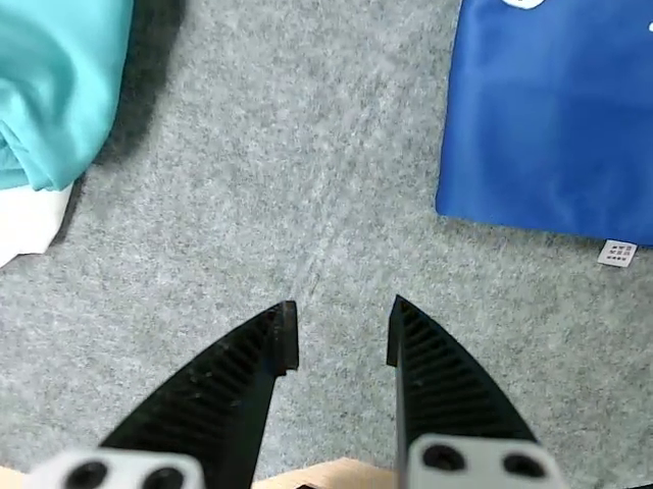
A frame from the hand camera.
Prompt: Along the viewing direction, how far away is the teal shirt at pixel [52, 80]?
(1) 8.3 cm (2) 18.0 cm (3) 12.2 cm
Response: 2

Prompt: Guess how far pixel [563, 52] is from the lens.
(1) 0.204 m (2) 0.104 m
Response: 1

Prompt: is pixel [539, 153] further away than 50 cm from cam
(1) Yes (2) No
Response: 2

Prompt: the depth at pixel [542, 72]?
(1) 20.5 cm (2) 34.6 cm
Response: 1

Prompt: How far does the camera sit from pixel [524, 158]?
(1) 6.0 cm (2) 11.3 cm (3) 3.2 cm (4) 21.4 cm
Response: 4

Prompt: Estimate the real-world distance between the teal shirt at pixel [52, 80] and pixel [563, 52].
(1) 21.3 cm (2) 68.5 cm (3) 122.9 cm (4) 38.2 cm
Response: 1

